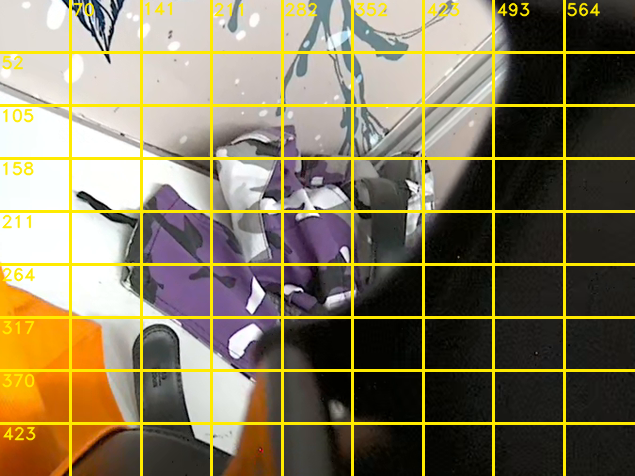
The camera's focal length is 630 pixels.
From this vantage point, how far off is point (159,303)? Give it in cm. 51.8
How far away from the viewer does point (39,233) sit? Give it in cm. 46.6
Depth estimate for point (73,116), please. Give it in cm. 63.7
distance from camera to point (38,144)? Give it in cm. 53.3
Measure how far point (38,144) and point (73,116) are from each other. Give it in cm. 11.2
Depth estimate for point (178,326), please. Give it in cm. 52.7
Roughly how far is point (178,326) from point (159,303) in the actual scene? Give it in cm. 2.5
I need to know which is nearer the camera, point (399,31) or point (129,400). point (129,400)
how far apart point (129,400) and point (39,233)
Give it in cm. 13.9
